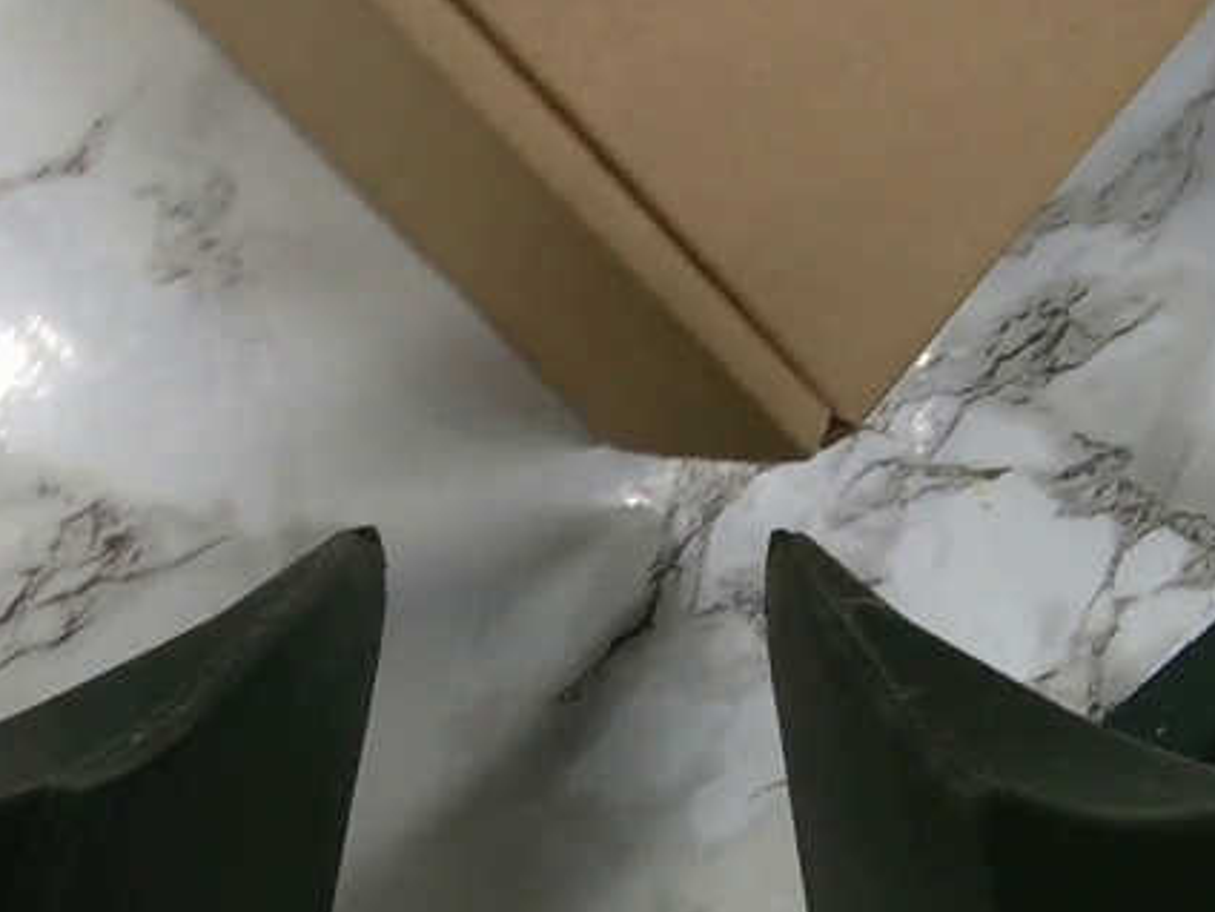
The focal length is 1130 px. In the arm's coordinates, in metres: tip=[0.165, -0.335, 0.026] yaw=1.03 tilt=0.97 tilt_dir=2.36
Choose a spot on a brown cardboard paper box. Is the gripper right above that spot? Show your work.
Brown cardboard paper box: at (709, 32)
Where the gripper would land: (543, 556)
Error right in the image ≈ -0.002 m
Error up in the image ≈ 0.051 m
Image right, in the arm's axes = (cos(yaw), sin(yaw)) = (cos(1.03), sin(1.03)) = (0.515, 0.857)
Image up, in the arm's axes = (-sin(yaw), cos(yaw)) = (-0.857, 0.515)
Move = error right × image right + error up × image up = -0.002 × (0.515, 0.857) + 0.051 × (-0.857, 0.515) = (-0.045, 0.025) m
Target = tip + move = (0.165, -0.335) + (-0.045, 0.025) = (0.120, -0.310) m
Distance to move = √((-0.045)² + 0.025²) = 0.051 m
Lined up (within 0.02 m)? 0.051 ≥ 0.02, so no
